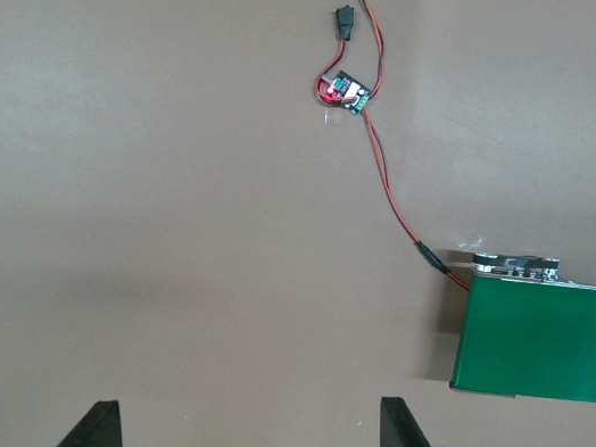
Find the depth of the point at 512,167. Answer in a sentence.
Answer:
The camera is 23.5 inches from the point at 512,167.
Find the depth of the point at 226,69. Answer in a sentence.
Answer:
The camera is 22.2 inches from the point at 226,69.
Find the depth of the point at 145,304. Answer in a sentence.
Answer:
The camera is 23.5 inches from the point at 145,304.
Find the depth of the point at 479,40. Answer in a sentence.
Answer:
The camera is 22.6 inches from the point at 479,40.
